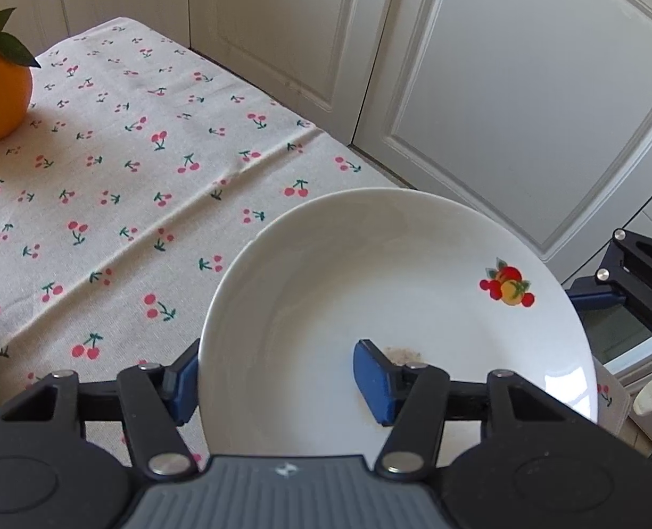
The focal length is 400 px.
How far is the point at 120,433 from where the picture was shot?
14.8cm

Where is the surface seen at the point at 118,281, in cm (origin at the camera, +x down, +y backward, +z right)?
(0.9, -18.7, -10.7)

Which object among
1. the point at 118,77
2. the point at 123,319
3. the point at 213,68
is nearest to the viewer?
the point at 123,319

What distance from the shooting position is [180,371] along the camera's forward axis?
109 millimetres

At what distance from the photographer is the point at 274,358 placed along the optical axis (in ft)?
0.503

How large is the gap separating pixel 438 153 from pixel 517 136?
18.6 cm

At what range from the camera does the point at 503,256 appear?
18.5 centimetres

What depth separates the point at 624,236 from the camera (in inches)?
7.20

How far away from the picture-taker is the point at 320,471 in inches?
2.36

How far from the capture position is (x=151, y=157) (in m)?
0.237

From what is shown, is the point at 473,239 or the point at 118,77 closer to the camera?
the point at 473,239

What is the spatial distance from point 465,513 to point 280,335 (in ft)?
0.385

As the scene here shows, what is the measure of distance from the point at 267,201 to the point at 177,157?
0.070 metres

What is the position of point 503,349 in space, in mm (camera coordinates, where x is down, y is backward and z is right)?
(42, -181, 89)

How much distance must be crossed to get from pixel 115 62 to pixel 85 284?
23.5 centimetres

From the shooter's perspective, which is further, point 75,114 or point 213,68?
point 213,68

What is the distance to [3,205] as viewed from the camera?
195mm

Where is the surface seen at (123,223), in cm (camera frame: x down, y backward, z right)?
(-2.3, -20.7, -11.6)

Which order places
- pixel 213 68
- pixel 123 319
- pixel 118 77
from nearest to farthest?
1. pixel 123 319
2. pixel 118 77
3. pixel 213 68

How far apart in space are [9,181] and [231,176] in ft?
0.530

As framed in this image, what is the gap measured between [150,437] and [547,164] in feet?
2.432

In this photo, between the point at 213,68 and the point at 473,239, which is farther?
the point at 213,68

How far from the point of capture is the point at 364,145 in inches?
35.37
